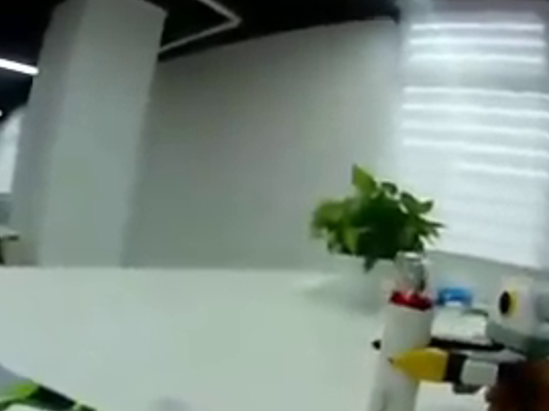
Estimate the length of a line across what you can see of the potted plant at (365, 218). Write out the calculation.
Physical size ≈ 29.0 cm
Edge pixels: (333, 200), (422, 250)
Size in pixels = √((422 − 333)² + (250 − 200)²) = 102 px
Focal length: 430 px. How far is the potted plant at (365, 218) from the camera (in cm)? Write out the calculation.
Depth = focal length × physical size / size in pixels = 430 × 29.0 / 102 = 122.3 cm
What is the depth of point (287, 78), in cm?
304.9
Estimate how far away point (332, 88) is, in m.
2.850
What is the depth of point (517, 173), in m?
2.207
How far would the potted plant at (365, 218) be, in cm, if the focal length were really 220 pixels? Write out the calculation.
Depth = focal length × physical size / size in pixels = 220 × 29.0 / 102 = 62.5 cm
